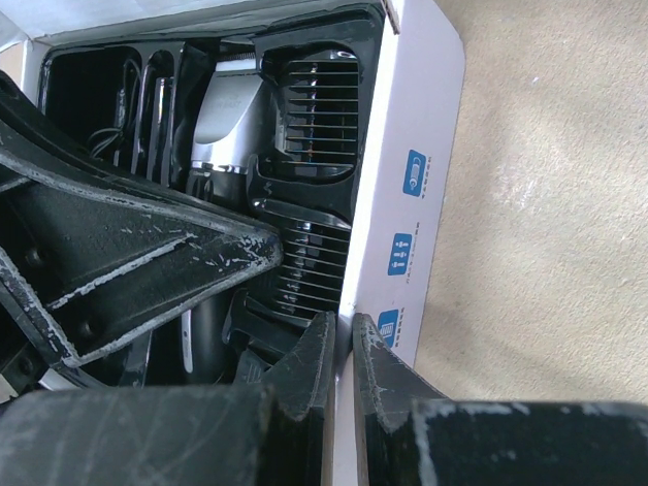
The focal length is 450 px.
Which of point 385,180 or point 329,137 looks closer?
point 385,180

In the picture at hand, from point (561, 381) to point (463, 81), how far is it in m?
0.126

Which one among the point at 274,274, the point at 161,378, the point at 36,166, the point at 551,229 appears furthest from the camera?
the point at 161,378

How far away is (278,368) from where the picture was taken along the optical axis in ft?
0.309

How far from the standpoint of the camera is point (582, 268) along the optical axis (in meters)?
0.156

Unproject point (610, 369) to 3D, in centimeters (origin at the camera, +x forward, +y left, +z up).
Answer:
(15.0, -10.1, -4.5)

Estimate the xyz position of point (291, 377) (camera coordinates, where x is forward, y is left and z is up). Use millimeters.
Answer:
(89, 6, -26)

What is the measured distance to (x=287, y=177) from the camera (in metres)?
0.182

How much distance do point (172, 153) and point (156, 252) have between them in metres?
0.072

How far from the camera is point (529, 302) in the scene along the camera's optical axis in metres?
0.167

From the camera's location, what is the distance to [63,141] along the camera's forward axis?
16.6 cm

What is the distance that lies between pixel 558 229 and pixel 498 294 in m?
0.034

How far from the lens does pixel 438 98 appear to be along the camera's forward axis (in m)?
0.167

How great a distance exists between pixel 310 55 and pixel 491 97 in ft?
0.245

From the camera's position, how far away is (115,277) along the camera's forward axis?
0.158 meters

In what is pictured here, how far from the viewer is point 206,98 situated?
0.215 metres

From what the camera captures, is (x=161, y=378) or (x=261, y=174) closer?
(x=261, y=174)

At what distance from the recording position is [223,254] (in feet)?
0.552

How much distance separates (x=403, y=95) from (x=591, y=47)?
0.076 metres

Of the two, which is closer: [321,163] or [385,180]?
[385,180]

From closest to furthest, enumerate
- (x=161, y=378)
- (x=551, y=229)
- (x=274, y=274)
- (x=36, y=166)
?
(x=36, y=166), (x=551, y=229), (x=274, y=274), (x=161, y=378)

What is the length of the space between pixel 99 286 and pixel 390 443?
14.4cm

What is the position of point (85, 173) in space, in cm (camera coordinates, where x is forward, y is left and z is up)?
(15.2, 7.9, 2.3)
